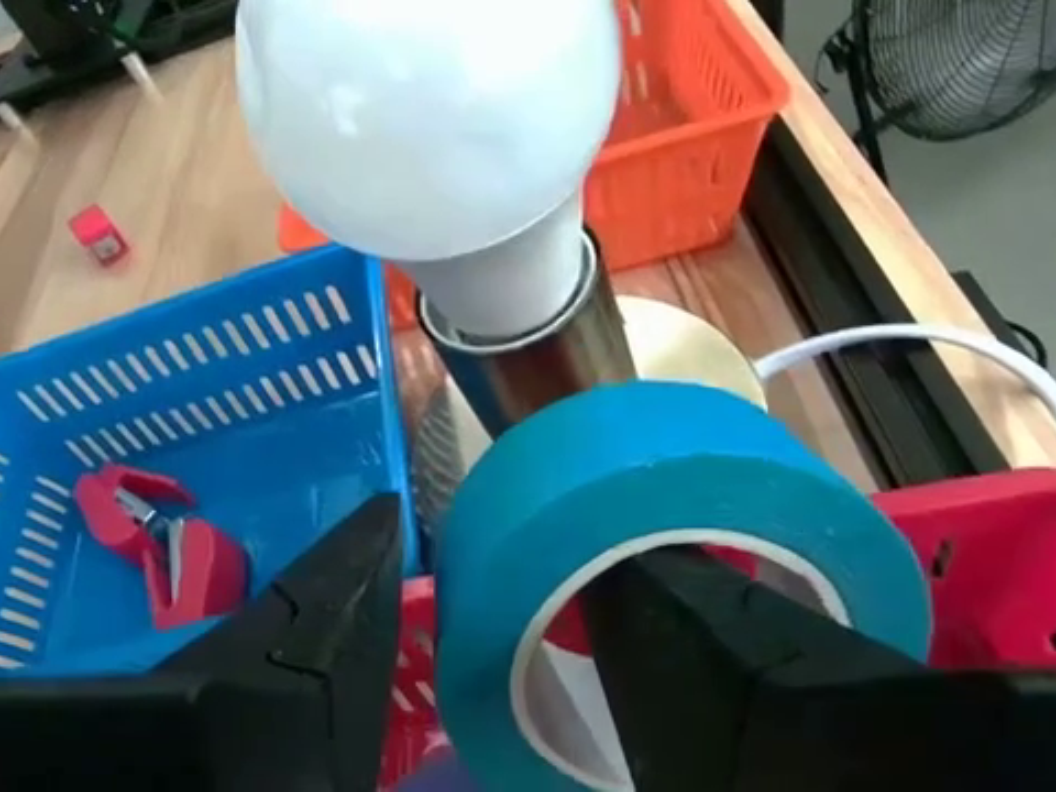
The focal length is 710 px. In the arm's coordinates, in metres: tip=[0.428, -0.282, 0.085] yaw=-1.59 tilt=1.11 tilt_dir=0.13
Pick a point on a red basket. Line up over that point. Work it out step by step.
Red basket: at (1010, 584)
Where the gripper would land: (498, 517)
Offset right in the image ~ 0.084 m
Offset up in the image ~ 0.002 m
Image right, in the arm's axes = (cos(yaw), sin(yaw)) = (cos(-1.59), sin(-1.59)) = (-0.019, -1.000)
Image up, in the arm's axes = (-sin(yaw), cos(yaw)) = (1.000, -0.019)
Move = offset right * image right + offset up * image up = 0.084 * (-0.019, -1.000) + 0.002 * (1.000, -0.019) = (0.000, -0.084) m
New position = tip + move = (0.428, -0.282) + (0.000, -0.084) = (0.428, -0.366) m
Distance to move = sqrt(0.000**2 + (-0.084)**2) = 0.084 m
Lined up to begin with (within 0.02 m)? 0.084 >= 0.02, so no
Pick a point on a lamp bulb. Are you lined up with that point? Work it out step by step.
Lamp bulb: at (427, 111)
Where the gripper would land: (498, 517)
Offset right in the image ~ 0.002 m
Offset up in the image ~ 0.032 m
Image right, in the arm's axes = (cos(yaw), sin(yaw)) = (cos(-1.59), sin(-1.59)) = (-0.019, -1.000)
Image up, in the arm's axes = (-sin(yaw), cos(yaw)) = (1.000, -0.019)
Move = offset right * image right + offset up * image up = 0.002 * (-0.019, -1.000) + 0.032 * (1.000, -0.019) = (0.032, -0.003) m
New position = tip + move = (0.428, -0.282) + (0.032, -0.003) = (0.460, -0.285) m
Distance to move = sqrt(0.032**2 + (-0.003)**2) = 0.032 m
Lined up (within 0.02 m)? 0.032 >= 0.02, so no
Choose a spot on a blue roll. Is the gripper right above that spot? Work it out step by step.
Blue roll: at (678, 531)
Where the gripper would land: (498, 517)
Offset right in the image ~ 0.023 m
Offset up in the image ~ -0.017 m
Image right, in the arm's axes = (cos(yaw), sin(yaw)) = (cos(-1.59), sin(-1.59)) = (-0.019, -1.000)
Image up, in the arm's axes = (-sin(yaw), cos(yaw)) = (1.000, -0.019)
Move = offset right * image right + offset up * image up = 0.023 * (-0.019, -1.000) + (-0.017) * (1.000, -0.019) = (-0.017, -0.023) m
New position = tip + move = (0.428, -0.282) + (-0.017, -0.023) = (0.411, -0.305) m
Distance to move = sqrt((-0.017)**2 + (-0.023)**2) = 0.029 m
Lined up (within 0.02 m)? 0.029 >= 0.02, so no
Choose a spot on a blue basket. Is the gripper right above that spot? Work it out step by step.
Blue basket: at (42, 529)
Where the gripper would land: (498, 517)
Offset right in the image ~ -0.169 m
Offset up in the image ~ 0.068 m
Image right, in the arm's axes = (cos(yaw), sin(yaw)) = (cos(-1.59), sin(-1.59)) = (-0.019, -1.000)
Image up, in the arm's axes = (-sin(yaw), cos(yaw)) = (1.000, -0.019)
Move = offset right * image right + offset up * image up = -0.169 * (-0.019, -1.000) + 0.068 * (1.000, -0.019) = (0.071, 0.168) m
New position = tip + move = (0.428, -0.282) + (0.071, 0.168) = (0.499, -0.114) m
Distance to move = sqrt(0.071**2 + 0.168**2) = 0.182 m
Lined up (within 0.02 m)? 0.182 >= 0.02, so no
